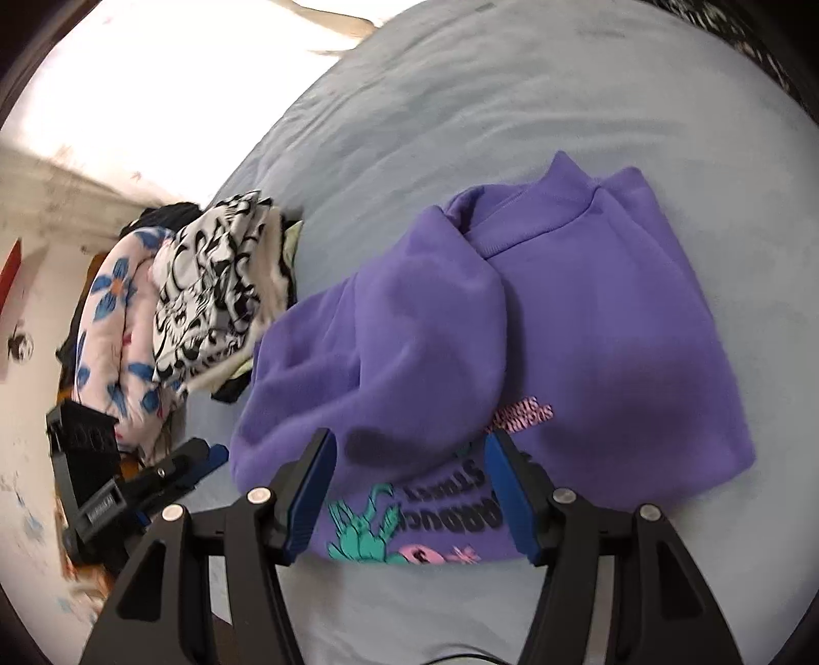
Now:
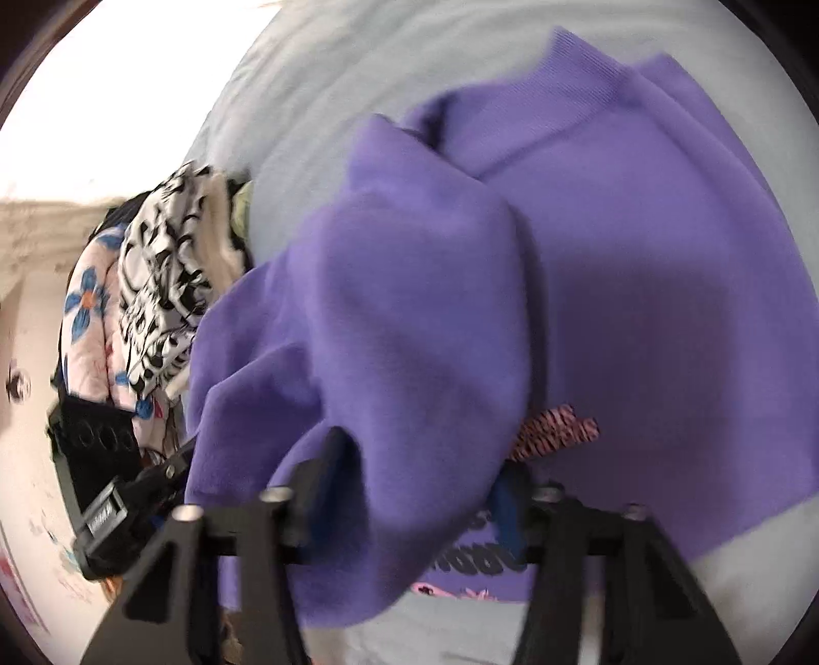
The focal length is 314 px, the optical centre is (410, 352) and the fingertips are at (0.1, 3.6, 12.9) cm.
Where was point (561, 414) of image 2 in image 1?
[529, 403]
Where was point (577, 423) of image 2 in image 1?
[539, 408]
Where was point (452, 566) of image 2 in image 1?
[444, 525]
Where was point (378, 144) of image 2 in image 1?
[432, 226]
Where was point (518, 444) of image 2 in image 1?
[499, 422]
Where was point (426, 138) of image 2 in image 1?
[458, 223]
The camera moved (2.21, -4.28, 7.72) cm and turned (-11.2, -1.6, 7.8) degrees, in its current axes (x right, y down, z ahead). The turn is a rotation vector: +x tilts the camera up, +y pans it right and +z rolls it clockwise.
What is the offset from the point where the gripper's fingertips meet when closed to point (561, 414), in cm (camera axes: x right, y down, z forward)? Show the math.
Same point in image 1: (529, 403)
Lens distortion: large, but it has little effect on this depth
With the camera's turn undone = (529, 403) rotated by (11.2, 1.6, -7.8) degrees = (540, 324)
Parallax in y = 324 - 414 = -90 px
Pixels from centre = 324 - 352 = -28 px
Depth = (focal length * move down - pixels from centre * move ahead) / parallax = (314 * (-4.28) - (-28) * 7.72) / (-90) = (-1343.92 - (-216.16)) / (-90) = -1127.76 / (-90) = 12.5 cm
Right of the camera: about 6.7 cm
Down from the camera: about 2.7 cm
Offset = (right, down, depth) - fingertips = (6.7, 2.7, 12.5) - (0.1, 3.6, 12.9) = (6.6, -0.9, -0.4) cm
Is that point where the fingertips would close? no
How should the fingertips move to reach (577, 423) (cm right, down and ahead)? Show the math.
Same point in image 1: (539, 408)
Lens distortion: large, but it has little effect on this depth
With the camera's turn undone = (539, 408) rotated by (11.2, 1.6, -7.8) degrees = (550, 328)
Parallax in y = 328 - 423 = -95 px
Pixels from centre = 328 - 352 = -24 px
Depth = (focal length * move down - pixels from centre * move ahead) / parallax = (314 * (-4.28) - (-24) * 7.72) / (-95) = (-1343.92 - (-185.28)) / (-95) = -1158.64 / (-95) = 12.2 cm
Right of the camera: about 7.4 cm
Down from the camera: about 3.2 cm
Offset = (right, down, depth) - fingertips = (7.4, 3.2, 12.2) - (0.1, 3.6, 12.9) = (7.3, -0.4, -0.7) cm
Is that point where the fingertips would close? no
